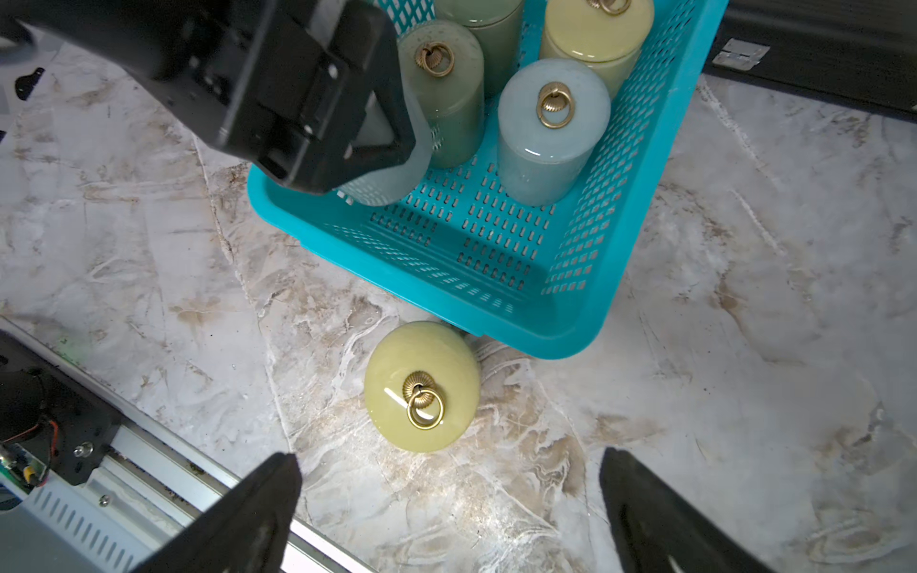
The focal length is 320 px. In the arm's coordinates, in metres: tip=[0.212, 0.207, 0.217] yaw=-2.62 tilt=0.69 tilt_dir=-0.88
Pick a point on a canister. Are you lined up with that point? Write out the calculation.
Canister: at (555, 102)
Spot straight below the gripper: (477, 408)
Error right in the image ≈ 0.057 m
Error up in the image ≈ 0.193 m
Image right, in the arm's axes = (cos(yaw), sin(yaw)) = (cos(-2.62), sin(-2.62)) = (-0.867, -0.498)
Image up, in the arm's axes = (-sin(yaw), cos(yaw)) = (0.498, -0.867)
Move = error right × image right + error up × image up = 0.057 × (-0.867, -0.498) + 0.193 × (0.498, -0.867) = (0.047, -0.196) m
Target = tip + move = (0.212, 0.207) + (0.047, -0.196) = (0.259, 0.011) m
Length of the move = √(0.047² + (-0.196)²) = 0.202 m
Lined up (within 0.02 m)? 0.202 ≥ 0.02, so no
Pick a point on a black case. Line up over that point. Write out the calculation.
Black case: at (797, 32)
Spot straight below the gripper: (477, 408)
Error right in the image ≈ 0.260 m
Error up in the image ≈ 0.274 m
Image right, in the arm's axes = (cos(yaw), sin(yaw)) = (cos(-2.62), sin(-2.62)) = (-0.867, -0.498)
Image up, in the arm's axes = (-sin(yaw), cos(yaw)) = (0.498, -0.867)
Move = error right × image right + error up × image up = 0.260 × (-0.867, -0.498) + 0.274 × (0.498, -0.867) = (-0.089, -0.367) m
Target = tip + move = (0.212, 0.207) + (-0.089, -0.367) = (0.123, -0.160) m
Length of the move = √((-0.089)² + (-0.367)²) = 0.378 m
Lined up to begin with (within 0.02 m)? 0.378 ≥ 0.02, so no
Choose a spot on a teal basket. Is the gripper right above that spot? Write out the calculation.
Teal basket: at (514, 271)
Spot straight below the gripper: (477, 408)
Error right in the image ≈ 0.031 m
Error up in the image ≈ 0.106 m
Image right, in the arm's axes = (cos(yaw), sin(yaw)) = (cos(-2.62), sin(-2.62)) = (-0.867, -0.498)
Image up, in the arm's axes = (-sin(yaw), cos(yaw)) = (0.498, -0.867)
Move = error right × image right + error up × image up = 0.031 × (-0.867, -0.498) + 0.106 × (0.498, -0.867) = (0.026, -0.107) m
Target = tip + move = (0.212, 0.207) + (0.026, -0.107) = (0.238, 0.100) m
Length of the move = √(0.026² + (-0.107)²) = 0.110 m
Lined up (within 0.02 m)? 0.110 ≥ 0.02, so no
